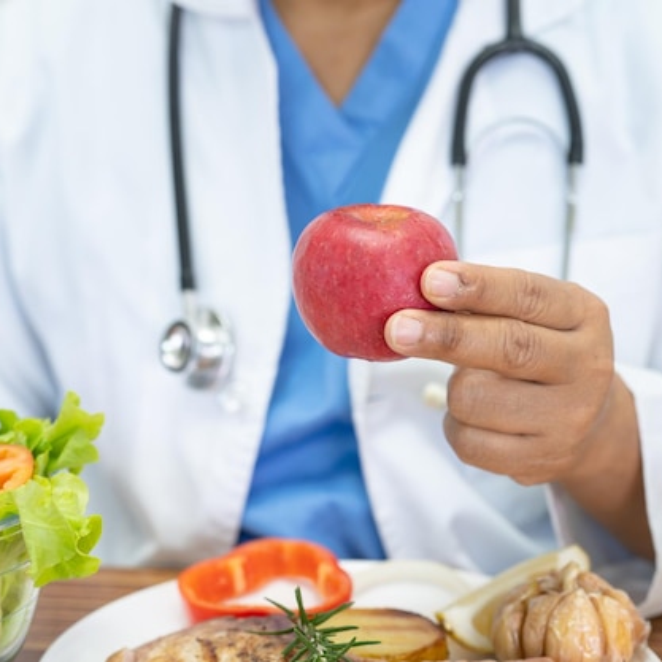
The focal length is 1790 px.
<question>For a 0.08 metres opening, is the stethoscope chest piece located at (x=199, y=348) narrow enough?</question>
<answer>Yes.</answer>
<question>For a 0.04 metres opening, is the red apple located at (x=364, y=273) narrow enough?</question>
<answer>No.</answer>
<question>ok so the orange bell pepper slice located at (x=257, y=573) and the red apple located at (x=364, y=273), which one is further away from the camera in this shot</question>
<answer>The orange bell pepper slice.</answer>
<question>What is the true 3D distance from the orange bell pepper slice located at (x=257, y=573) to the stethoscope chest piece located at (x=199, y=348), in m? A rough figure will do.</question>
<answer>Approx. 0.14 metres.</answer>
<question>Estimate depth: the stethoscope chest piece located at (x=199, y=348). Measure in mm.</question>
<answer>Approx. 942 millimetres.</answer>
